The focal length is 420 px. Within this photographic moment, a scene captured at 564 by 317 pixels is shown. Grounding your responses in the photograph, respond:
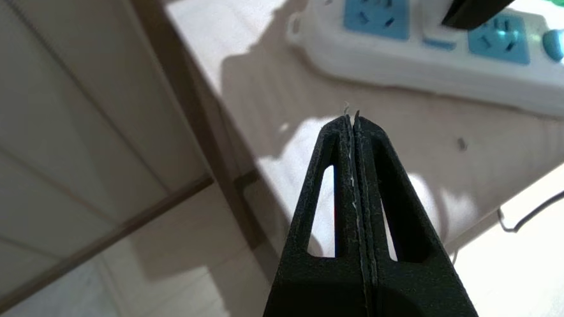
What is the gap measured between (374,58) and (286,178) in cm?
8.2

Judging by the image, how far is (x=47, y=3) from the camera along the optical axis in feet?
1.478

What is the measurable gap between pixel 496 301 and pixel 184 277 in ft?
2.300

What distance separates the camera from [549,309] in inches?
36.85

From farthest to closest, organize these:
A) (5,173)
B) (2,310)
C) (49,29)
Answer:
(2,310)
(5,173)
(49,29)

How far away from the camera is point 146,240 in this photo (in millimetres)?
975

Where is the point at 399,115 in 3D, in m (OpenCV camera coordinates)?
(0.071, -0.026, 0.248)

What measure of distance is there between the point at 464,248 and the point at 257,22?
900 millimetres

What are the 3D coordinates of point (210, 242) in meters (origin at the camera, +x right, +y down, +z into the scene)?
(-0.155, 0.188, 0.976)

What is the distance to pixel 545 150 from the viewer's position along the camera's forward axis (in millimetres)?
240

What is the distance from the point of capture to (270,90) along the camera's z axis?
263mm

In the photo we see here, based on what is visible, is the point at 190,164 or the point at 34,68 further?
the point at 190,164

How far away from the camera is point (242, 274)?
37.45 inches

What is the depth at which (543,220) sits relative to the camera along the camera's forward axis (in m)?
1.014

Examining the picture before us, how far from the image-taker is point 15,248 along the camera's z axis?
77.0cm

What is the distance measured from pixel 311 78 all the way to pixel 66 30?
355 millimetres

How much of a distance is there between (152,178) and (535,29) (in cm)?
76.1

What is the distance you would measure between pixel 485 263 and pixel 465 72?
0.912 meters

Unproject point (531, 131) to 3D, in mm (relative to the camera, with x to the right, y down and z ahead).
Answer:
(149, -16, 242)

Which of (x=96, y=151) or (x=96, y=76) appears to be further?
(x=96, y=151)

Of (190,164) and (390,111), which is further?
(190,164)

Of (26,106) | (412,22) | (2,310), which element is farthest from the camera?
(2,310)

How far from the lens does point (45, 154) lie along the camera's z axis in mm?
628
